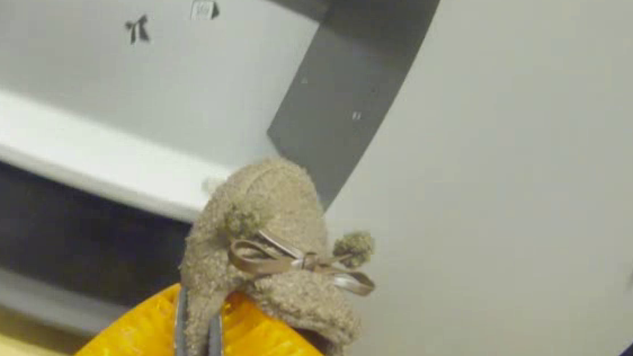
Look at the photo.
closer one (the point at column 329, row 3, the point at column 61, row 290): the point at column 61, row 290
direct distance the point at column 359, row 95–the open shoe cabinet @ column 157, row 58: 29.1 cm
the open shoe cabinet @ column 157, row 58 camera range: 43.9 cm
the point at column 376, row 160 vs the point at column 359, row 95 closest: the point at column 376, row 160
the point at column 14, row 205 ↔ the point at column 329, row 3 distance: 55.0 cm
nearer the camera, the point at column 266, row 83 or the point at column 14, row 205: the point at column 14, row 205
distance from camera to the point at column 204, row 149: 53.1 cm
